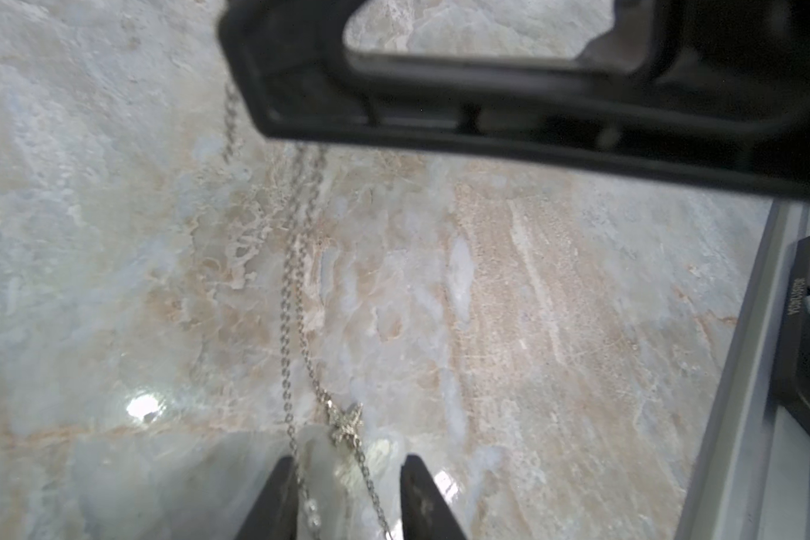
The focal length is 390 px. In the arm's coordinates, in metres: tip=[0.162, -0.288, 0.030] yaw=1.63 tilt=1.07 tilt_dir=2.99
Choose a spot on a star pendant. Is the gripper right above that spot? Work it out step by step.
Star pendant: at (345, 421)
Spot straight below the gripper: (325, 475)
Error right in the picture ≈ 0.006 m
Error up in the picture ≈ 0.014 m
Picture right, in the arm's axes = (cos(yaw), sin(yaw)) = (cos(1.63), sin(1.63)) = (-0.059, 0.998)
Picture up, in the arm's axes = (-sin(yaw), cos(yaw)) = (-0.998, -0.059)
Move = error right · picture right + error up · picture up = 0.006 · (-0.059, 0.998) + 0.014 · (-0.998, -0.059) = (-0.014, 0.005) m
Goal = tip + move = (0.162, -0.288) + (-0.014, 0.005) = (0.148, -0.283) m
Length of the move = √((-0.014)² + 0.005²) = 0.015 m
Lined up (within 0.02 m)? 0.015 < 0.02, so yes
